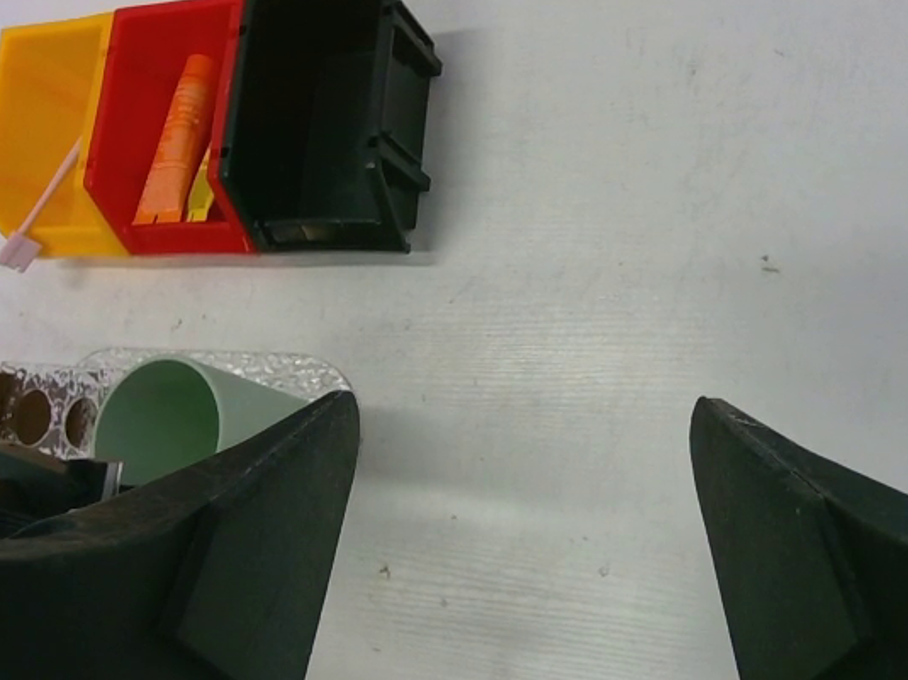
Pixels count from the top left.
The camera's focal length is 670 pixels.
fingers to the green cup at pixel (177,411) how far
Answer in cm. Number only.
=> 32.9
